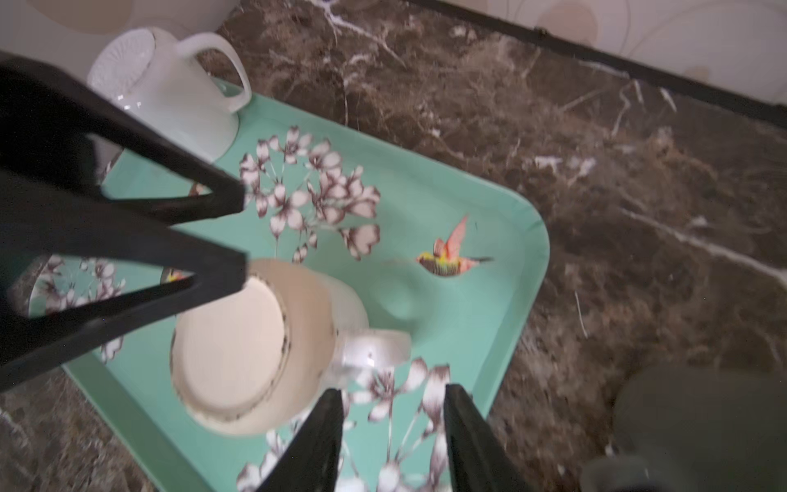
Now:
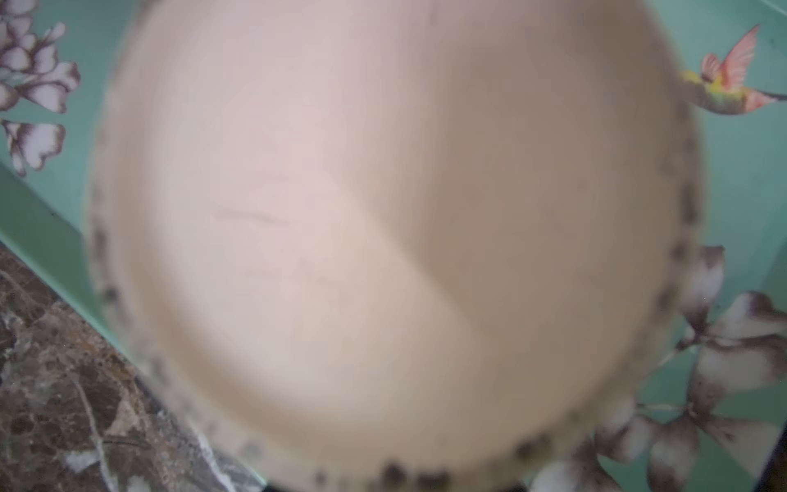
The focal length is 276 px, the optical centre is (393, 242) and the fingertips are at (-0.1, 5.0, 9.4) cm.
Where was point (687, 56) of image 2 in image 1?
[425, 242]
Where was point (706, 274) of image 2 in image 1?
[438, 384]
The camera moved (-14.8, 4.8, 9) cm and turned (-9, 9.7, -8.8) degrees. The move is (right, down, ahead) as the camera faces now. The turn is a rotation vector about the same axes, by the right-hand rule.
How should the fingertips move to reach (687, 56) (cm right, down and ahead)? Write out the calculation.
Match in image 1: (425, 242)
Lens distortion: small
With the camera's turn undone = (425, 242) rotated by (9, -9.7, 8.8) degrees = (381, 200)
Disparity in x = 381 - 687 = -306 px
Pixels from centre = 381 - 393 = -12 px
Depth = (focal length * move right - pixels from centre * move ahead) / disparity = (276 * (-14.8) - (-12) * 9) / (-306) = (-4084.8 - (-108)) / (-306) = -3976.8 / (-306) = 13.0 cm
Right of the camera: about 13.9 cm
Down from the camera: about -8.3 cm
From the fingertips = (right, down, depth) - fingertips = (13.9, -8.3, 13.0) - (-0.1, 5.0, 9.4) = (14.0, -13.3, 3.6) cm
If I closed now, would that point be between the fingertips? no
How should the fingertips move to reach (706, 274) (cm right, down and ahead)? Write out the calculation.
Match in image 1: (438, 384)
Lens distortion: small
With the camera's turn undone = (438, 384) rotated by (9, -9.7, 8.8) degrees = (372, 334)
Disparity in x = 372 - 706 = -334 px
Pixels from centre = 372 - 393 = -21 px
Depth = (focal length * move right - pixels from centre * move ahead) / disparity = (276 * (-14.8) - (-21) * 9) / (-334) = (-4084.8 - (-189)) / (-334) = -3895.8 / (-334) = 11.7 cm
Right of the camera = (x - centre x) * depth / focal length = (706 - 393) * 11.7 / 276 = 13.3 cm
Down from the camera = (y - centre y) * depth / focal length = (274 - 242) * 11.7 / 276 = 1.4 cm
From the fingertips = (right, down, depth) - fingertips = (13.3, 1.4, 11.7) - (-0.1, 5.0, 9.4) = (13.4, -3.6, 2.3) cm
If I closed now, would that point be between the fingertips? no
